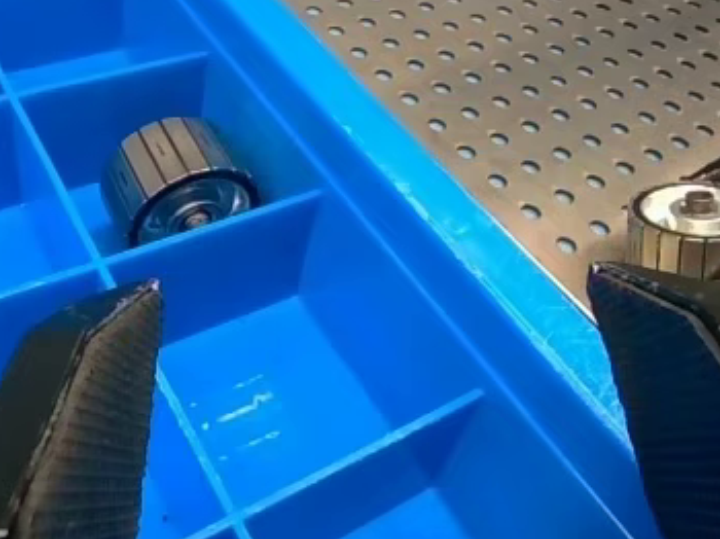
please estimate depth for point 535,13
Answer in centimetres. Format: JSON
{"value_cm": 33}
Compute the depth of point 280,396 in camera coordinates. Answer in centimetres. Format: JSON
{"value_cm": 19}
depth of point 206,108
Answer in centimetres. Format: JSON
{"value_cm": 22}
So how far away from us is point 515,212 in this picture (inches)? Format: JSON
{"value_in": 10}
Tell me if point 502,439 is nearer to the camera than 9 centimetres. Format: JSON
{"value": false}
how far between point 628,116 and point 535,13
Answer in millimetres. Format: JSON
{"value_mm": 67}
